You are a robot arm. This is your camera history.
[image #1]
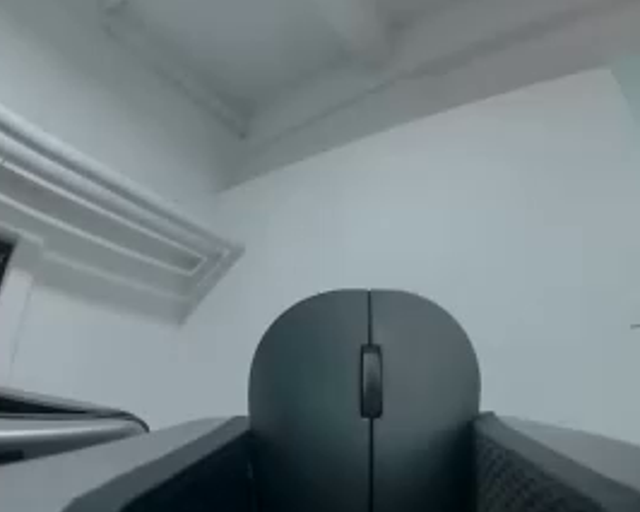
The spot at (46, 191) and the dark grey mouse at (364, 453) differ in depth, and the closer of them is the dark grey mouse at (364, 453).
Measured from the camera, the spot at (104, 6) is 1.82 metres away.
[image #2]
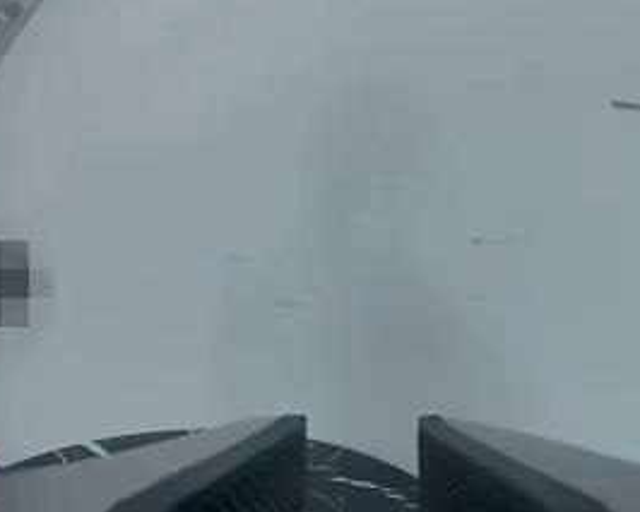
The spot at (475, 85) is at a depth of 0.60 metres.
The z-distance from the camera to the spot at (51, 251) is 0.98 metres.
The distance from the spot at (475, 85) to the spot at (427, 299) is 0.41 metres.
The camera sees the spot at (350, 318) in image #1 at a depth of 0.09 metres.
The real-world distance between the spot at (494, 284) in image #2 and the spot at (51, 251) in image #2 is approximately 1.18 metres.
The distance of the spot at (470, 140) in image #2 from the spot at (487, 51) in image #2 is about 0.19 metres.
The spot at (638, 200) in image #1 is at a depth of 0.97 metres.
